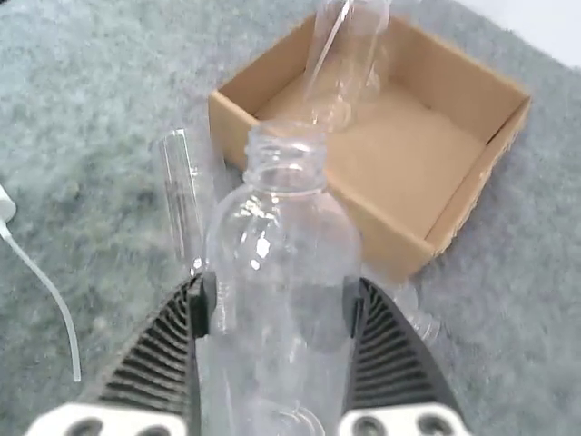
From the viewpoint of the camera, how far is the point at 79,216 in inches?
9.62

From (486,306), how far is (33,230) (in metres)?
0.275

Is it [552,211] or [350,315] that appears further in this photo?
[552,211]

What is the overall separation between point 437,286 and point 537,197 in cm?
11.7

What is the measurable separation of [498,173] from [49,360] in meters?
0.313

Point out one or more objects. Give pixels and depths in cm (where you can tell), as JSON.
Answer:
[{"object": "uncapped bottle", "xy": [277, 219]}, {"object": "cardboard box", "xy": [390, 240], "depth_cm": 21.5}]

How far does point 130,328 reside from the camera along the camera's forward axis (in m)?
0.220

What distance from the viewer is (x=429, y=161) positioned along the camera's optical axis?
30.6 cm

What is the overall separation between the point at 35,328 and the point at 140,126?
14.1 cm

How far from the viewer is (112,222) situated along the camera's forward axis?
0.246 meters

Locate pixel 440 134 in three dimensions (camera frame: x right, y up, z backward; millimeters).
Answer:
(110, 65, -320)

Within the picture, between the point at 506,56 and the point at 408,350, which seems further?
the point at 506,56

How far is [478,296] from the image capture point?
25.8 cm

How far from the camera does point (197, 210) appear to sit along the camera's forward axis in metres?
0.257

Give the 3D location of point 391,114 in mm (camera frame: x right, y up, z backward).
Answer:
(72, 82, -322)

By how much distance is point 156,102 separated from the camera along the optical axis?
294mm

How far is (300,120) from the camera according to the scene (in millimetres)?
307

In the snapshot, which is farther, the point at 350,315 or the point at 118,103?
the point at 118,103
